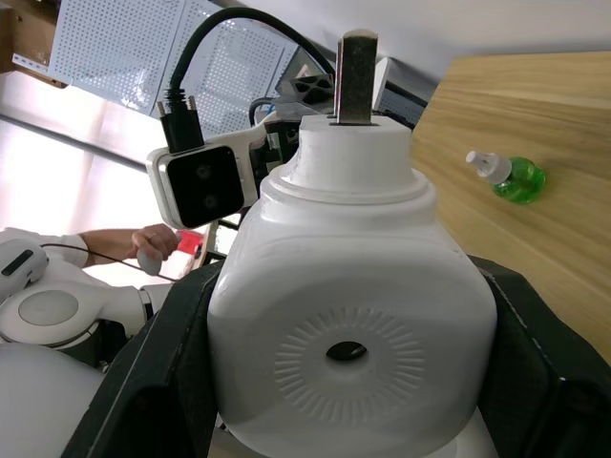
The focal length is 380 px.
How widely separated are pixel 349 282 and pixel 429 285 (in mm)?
14

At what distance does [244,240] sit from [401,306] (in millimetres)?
32

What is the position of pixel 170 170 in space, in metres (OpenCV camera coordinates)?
(-0.069, -0.030, 0.190)

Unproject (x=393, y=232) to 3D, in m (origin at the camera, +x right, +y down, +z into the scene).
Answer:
(0.016, 0.000, 0.069)

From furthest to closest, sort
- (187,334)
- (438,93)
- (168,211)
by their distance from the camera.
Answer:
1. (438,93)
2. (168,211)
3. (187,334)

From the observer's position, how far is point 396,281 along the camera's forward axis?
65 millimetres

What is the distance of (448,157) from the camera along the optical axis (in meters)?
0.540

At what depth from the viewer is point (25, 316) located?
1.000 ft

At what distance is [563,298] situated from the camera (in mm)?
308

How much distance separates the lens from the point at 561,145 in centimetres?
36.2

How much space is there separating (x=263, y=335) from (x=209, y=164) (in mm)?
150

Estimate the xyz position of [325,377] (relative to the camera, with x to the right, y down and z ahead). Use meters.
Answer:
(0.004, 0.029, 0.074)

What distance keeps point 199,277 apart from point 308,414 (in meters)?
0.037

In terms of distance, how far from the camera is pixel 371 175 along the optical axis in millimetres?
68

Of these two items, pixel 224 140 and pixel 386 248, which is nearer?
pixel 386 248

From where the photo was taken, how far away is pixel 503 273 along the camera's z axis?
0.078 metres

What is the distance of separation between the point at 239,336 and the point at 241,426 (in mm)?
23

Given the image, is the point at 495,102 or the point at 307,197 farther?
the point at 495,102

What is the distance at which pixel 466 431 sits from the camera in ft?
0.262

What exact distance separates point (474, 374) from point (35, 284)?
38.1 cm

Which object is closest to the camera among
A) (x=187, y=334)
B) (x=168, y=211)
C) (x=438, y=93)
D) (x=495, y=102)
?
(x=187, y=334)

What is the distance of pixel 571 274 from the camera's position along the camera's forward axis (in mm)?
308
